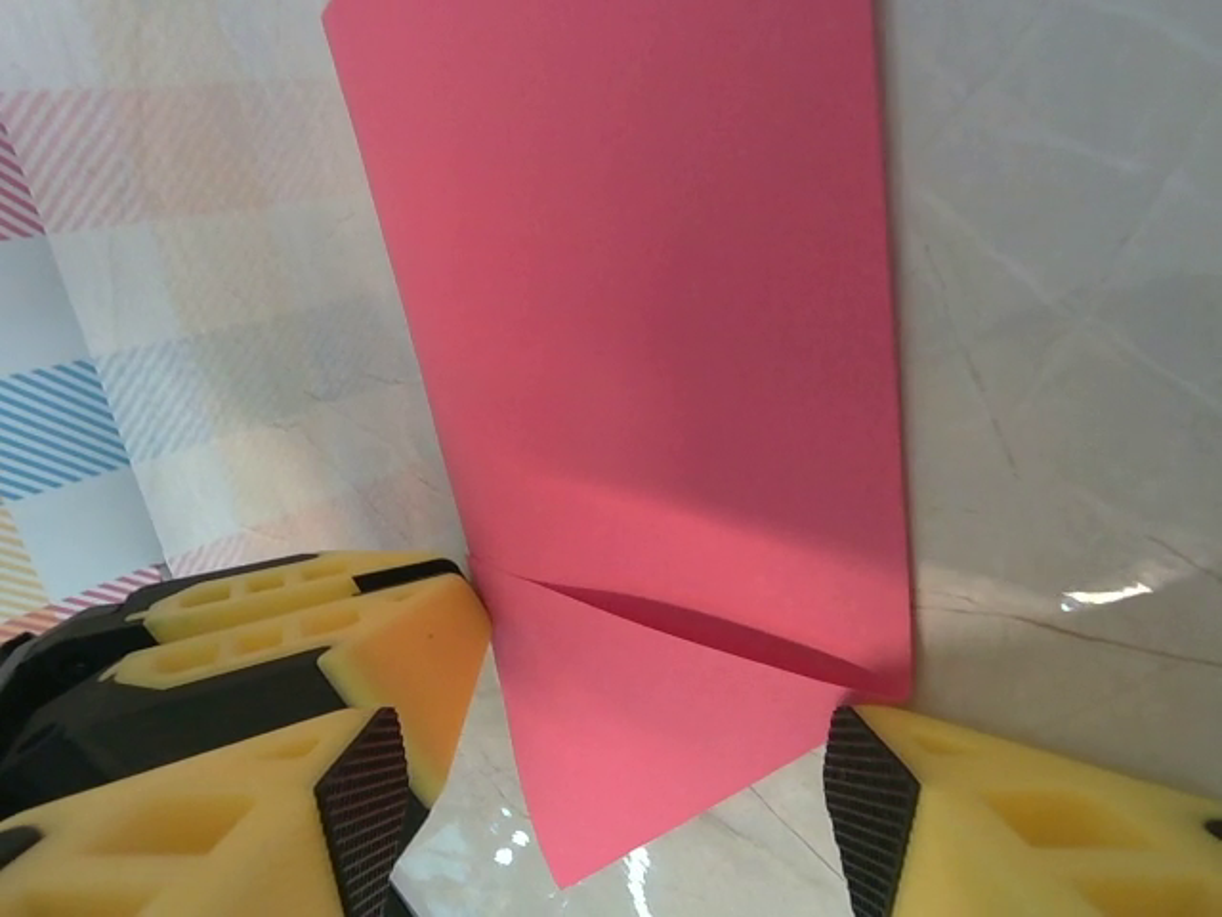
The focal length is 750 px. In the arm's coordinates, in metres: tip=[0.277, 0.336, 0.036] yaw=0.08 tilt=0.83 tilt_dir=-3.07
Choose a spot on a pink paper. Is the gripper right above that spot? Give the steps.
Pink paper: pixel (631, 195)
Going straight down, the gripper lands at: (734, 656)
Offset right in the image ~ -0.019 m
Offset up in the image ~ 0.061 m
Image right, in the arm's axes = (cos(yaw), sin(yaw)) = (cos(0.08), sin(0.08)) = (0.997, 0.080)
Image up, in the arm's axes = (-sin(yaw), cos(yaw)) = (-0.080, 0.997)
Move = offset right * image right + offset up * image up = -0.019 * (0.997, 0.080) + 0.061 * (-0.080, 0.997) = (-0.024, 0.059) m
Goal = tip + move = (0.277, 0.336) + (-0.024, 0.059) = (0.253, 0.395) m
Length of the move = sqrt((-0.024)**2 + 0.059**2) = 0.064 m
Lined up (within 0.02 m)? 0.064 >= 0.02, so no
